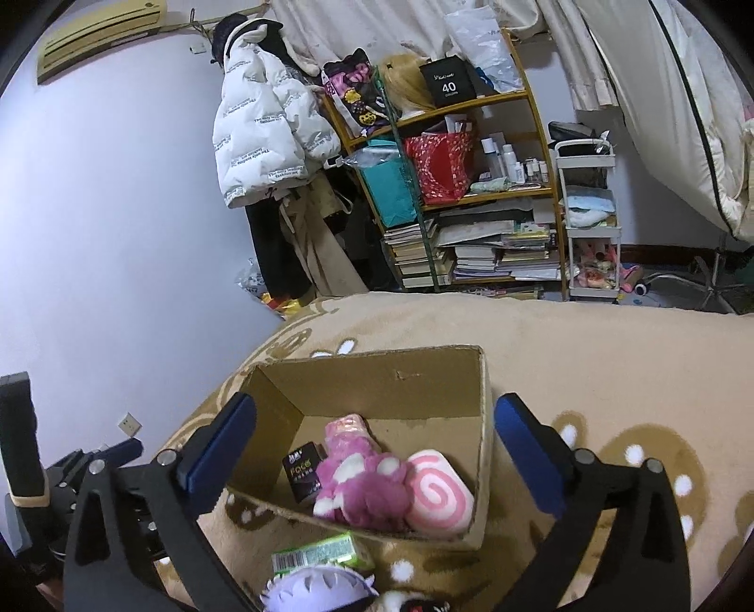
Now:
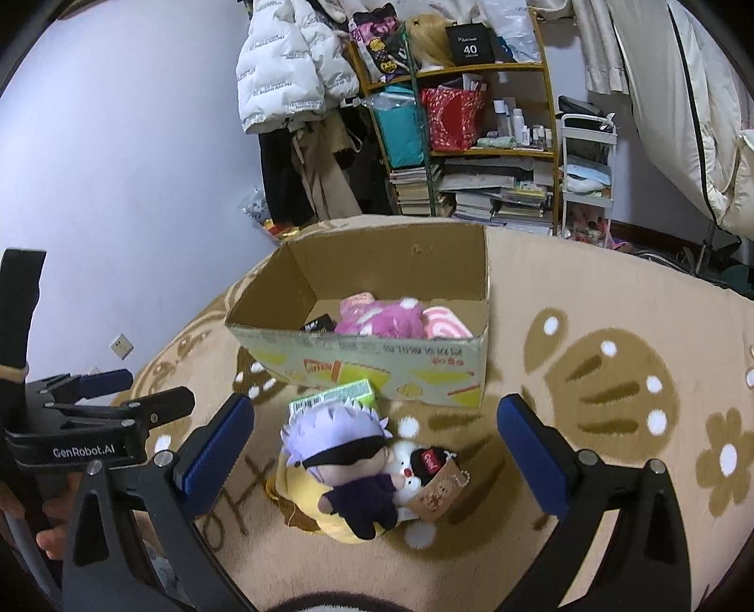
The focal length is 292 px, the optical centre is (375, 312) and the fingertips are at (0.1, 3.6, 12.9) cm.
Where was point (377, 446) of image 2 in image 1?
[363, 606]
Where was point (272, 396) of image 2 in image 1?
[263, 524]
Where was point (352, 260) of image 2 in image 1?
[332, 385]
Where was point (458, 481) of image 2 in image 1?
out of view
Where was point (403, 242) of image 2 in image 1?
[384, 369]
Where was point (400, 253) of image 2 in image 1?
[383, 379]
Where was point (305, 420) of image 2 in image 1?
[283, 585]
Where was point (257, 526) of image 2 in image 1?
out of view
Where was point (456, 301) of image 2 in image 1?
[455, 420]
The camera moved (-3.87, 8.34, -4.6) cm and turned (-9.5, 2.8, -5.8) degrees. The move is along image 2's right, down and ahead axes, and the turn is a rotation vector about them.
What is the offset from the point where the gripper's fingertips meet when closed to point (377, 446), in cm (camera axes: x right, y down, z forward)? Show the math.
Same point in image 1: (363, 606)
Lens distortion: too large to triangulate
Depth ~ 19.8 cm
Right of the camera ~ 0.1 cm
Down from the camera ~ 9.8 cm
Offset = (right, down, depth) - fingertips = (0.1, 9.8, 19.8) - (0.1, 3.6, 12.9) = (0.0, 6.2, 6.9) cm
If I closed now, would that point be between the fingertips? no
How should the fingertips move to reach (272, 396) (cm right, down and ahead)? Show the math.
Same point in image 1: (263, 524)
Lens distortion: too large to triangulate
Depth ~ 32.6 cm
Right of the camera ~ -12.5 cm
Down from the camera ~ 10.2 cm
Offset = (right, down, depth) - fingertips = (-12.5, 10.2, 32.6) - (0.1, 3.6, 12.9) = (-12.6, 6.6, 19.7) cm
If I closed now, would that point be between the fingertips? no
